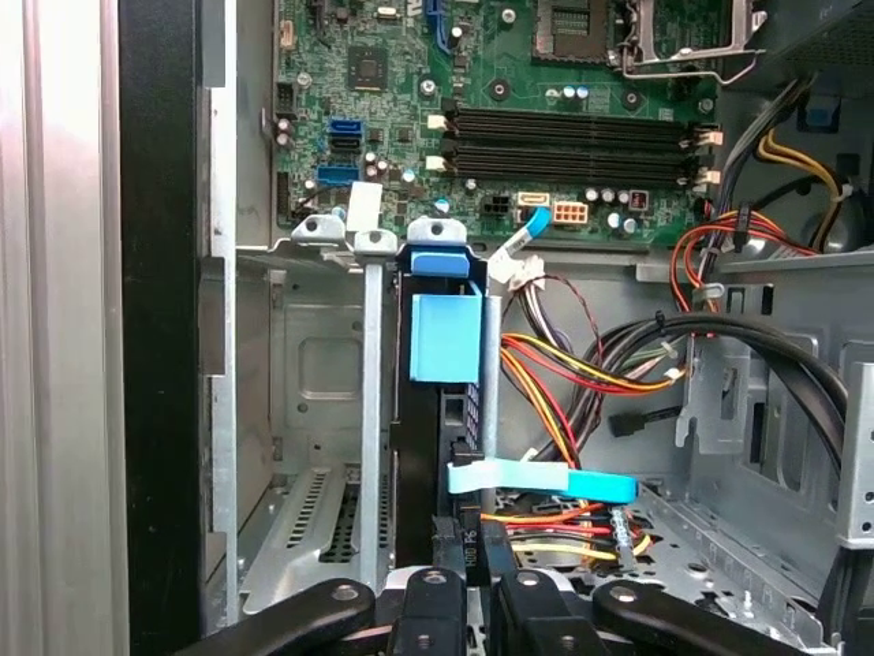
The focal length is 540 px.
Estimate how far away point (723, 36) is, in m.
0.29
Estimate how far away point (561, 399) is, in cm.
31.9
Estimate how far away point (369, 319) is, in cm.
16.3
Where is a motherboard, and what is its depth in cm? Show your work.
Pixel: (486, 110)
Edges: (275, 124), (714, 124)
Size in pixels = 714 - 275 = 439 px
Actual size ≈ 23.8 cm
Distance from the camera = focal length · actual size / size in pixels = 540 · 23.8 / 439 = 29.3 cm
